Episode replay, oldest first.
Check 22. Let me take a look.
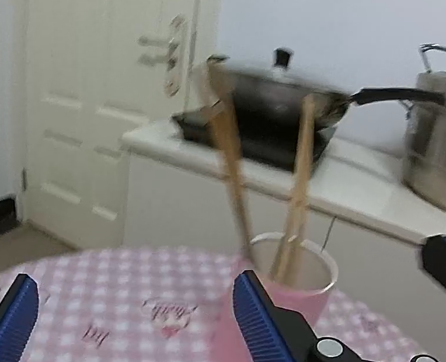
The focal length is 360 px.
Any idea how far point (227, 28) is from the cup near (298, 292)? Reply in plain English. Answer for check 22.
Approximately 913 mm.
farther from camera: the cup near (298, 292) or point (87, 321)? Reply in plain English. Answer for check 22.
point (87, 321)
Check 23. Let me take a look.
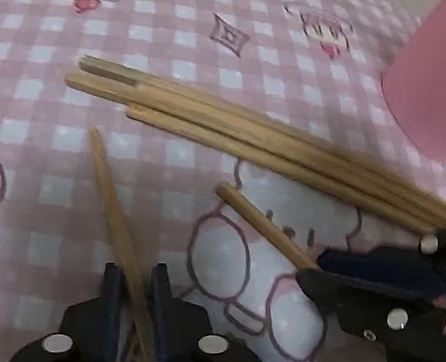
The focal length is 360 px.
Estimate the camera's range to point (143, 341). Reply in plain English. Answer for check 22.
I'd say 298 mm.
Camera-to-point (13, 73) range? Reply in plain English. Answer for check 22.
Its depth is about 1348 mm.
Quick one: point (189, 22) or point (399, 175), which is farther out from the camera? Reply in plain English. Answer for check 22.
Point (189, 22) sits farther back.
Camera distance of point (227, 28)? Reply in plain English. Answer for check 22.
About 991 mm.
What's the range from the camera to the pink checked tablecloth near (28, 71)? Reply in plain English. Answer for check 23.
The pink checked tablecloth near (28, 71) sits about 145 mm away.
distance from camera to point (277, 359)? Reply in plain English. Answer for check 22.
Around 77 mm.
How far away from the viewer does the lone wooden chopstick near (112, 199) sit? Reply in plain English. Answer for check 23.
That's 130 mm.
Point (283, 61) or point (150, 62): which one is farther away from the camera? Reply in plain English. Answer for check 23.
Point (283, 61) is farther.
